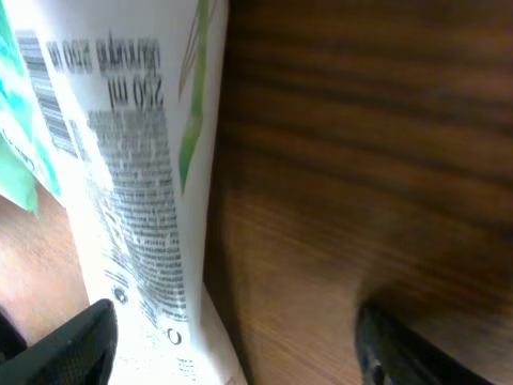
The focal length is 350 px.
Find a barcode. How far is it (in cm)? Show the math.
Position in the image: (27, 39)
Edges: (24, 31), (63, 149)
Apparent size = sqrt((63 - 24)^2 + (149 - 31)^2) = 124 px
Real size: about 2.5 cm
Distance from the camera = focal length * real size / apparent size = 350 * 2.5 / 124 = 7.1 cm
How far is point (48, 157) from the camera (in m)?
0.122
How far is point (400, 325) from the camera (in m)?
0.076
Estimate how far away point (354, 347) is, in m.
0.100
